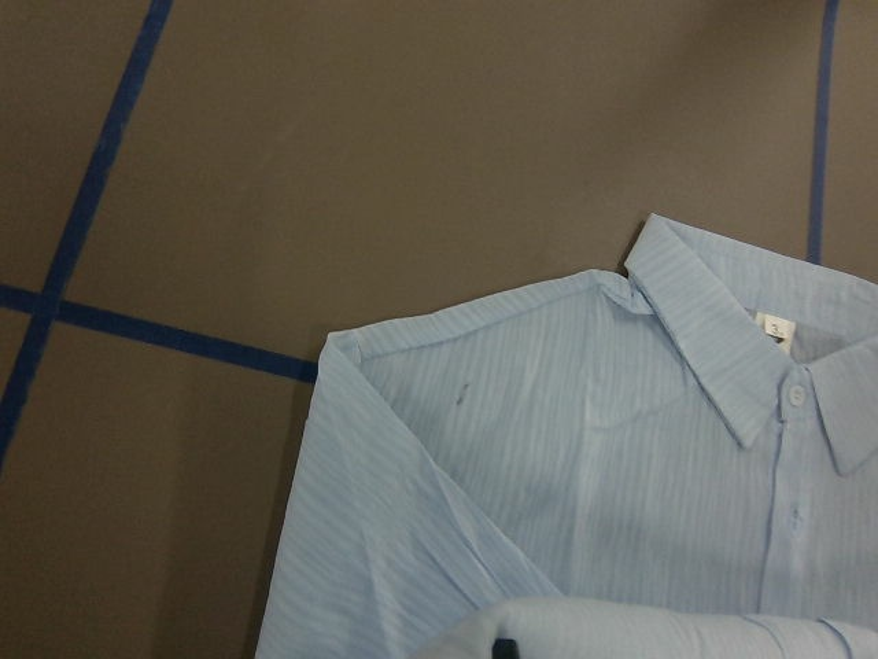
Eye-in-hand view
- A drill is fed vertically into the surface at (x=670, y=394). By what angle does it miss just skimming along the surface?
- 88 deg
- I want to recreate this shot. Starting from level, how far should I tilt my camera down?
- 73 deg
